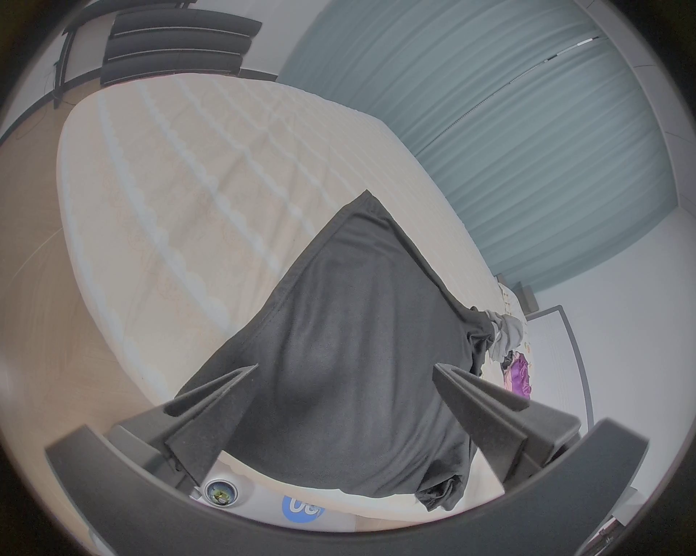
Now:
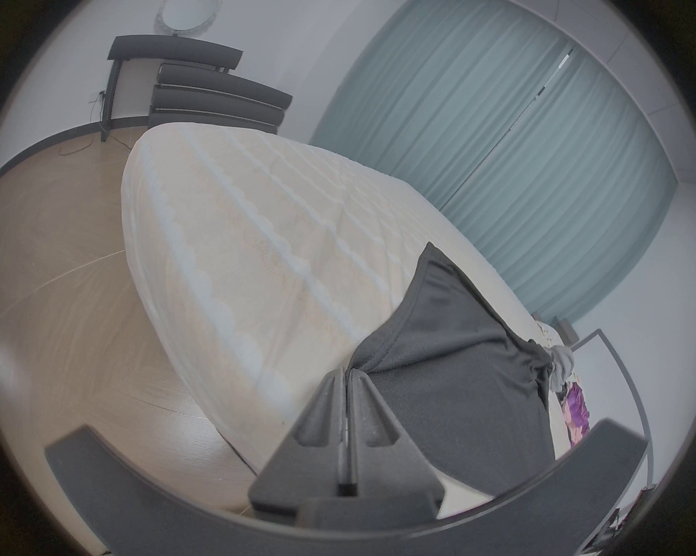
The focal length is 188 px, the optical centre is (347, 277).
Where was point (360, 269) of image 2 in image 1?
[234, 230]
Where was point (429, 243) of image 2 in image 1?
[365, 192]
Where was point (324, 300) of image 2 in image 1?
[178, 271]
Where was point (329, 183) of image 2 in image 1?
[245, 125]
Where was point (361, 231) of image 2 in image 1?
[259, 181]
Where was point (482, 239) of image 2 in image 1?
[457, 191]
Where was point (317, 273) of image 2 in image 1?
[178, 242]
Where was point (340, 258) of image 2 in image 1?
[211, 221]
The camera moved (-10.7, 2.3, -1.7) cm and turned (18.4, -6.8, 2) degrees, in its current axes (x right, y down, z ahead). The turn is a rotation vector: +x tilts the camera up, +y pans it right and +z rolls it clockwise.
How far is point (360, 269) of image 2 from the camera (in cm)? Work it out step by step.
Match in image 1: (234, 230)
Lens distortion: too large to triangulate
Depth ≈ 20.4 cm
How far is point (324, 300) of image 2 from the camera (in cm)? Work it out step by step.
Match in image 1: (178, 271)
Lens distortion: too large to triangulate
Depth ≈ 15.3 cm
